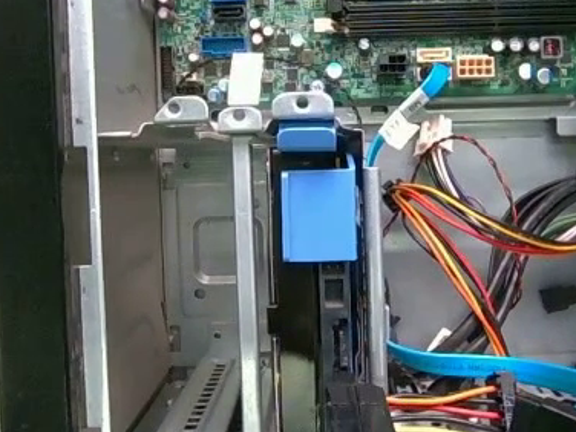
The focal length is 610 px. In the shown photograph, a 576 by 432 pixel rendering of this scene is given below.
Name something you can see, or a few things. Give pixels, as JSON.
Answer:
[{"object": "blue flat cable", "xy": [504, 365]}]

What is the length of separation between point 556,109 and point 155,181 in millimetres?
215

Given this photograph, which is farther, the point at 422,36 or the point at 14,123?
the point at 422,36

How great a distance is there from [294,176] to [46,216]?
6.6 centimetres

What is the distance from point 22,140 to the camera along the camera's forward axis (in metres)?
0.159

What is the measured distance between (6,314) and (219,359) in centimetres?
17.5

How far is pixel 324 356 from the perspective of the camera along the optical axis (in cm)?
18.0

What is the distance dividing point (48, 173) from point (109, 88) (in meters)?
0.101

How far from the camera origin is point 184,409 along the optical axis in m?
0.262

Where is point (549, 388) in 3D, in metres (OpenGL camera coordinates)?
(0.086, -0.057, -0.199)

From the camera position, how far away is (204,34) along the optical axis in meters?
0.306

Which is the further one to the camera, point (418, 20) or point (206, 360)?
point (206, 360)

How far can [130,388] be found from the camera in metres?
0.254

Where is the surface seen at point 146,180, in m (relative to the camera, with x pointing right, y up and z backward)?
(-0.069, 0.018, -0.301)

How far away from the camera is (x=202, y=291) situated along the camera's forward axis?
1.099ft

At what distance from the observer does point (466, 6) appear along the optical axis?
29.3 cm

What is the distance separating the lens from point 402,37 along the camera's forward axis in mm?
301

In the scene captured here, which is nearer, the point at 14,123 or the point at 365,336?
the point at 14,123
